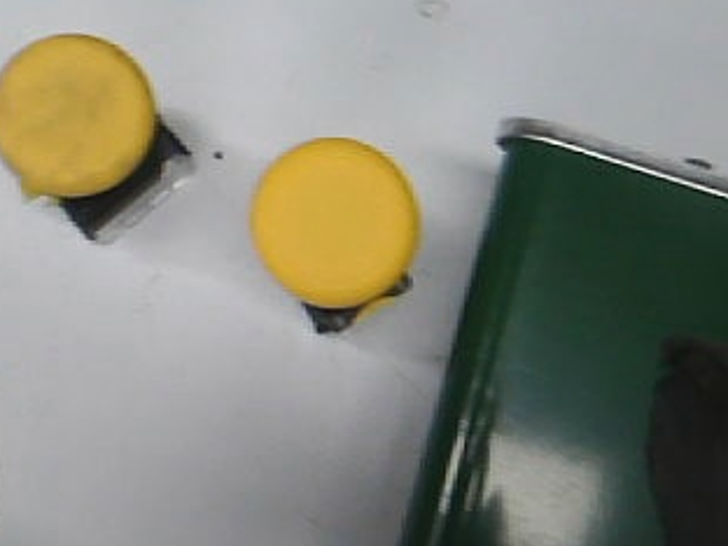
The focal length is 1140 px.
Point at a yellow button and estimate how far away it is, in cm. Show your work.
Pixel: (332, 206)
Endpoints: (299, 148), (374, 299)
Apparent size = sqrt((374 - 299)**2 + (299 - 148)**2) = 169 px
Actual size ~ 3.8 cm
Depth = focal length * actual size / apparent size = 1140 * 3.8 / 169 = 25.6 cm
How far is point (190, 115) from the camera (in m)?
0.336
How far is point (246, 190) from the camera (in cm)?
33.2
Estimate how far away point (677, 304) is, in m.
0.258
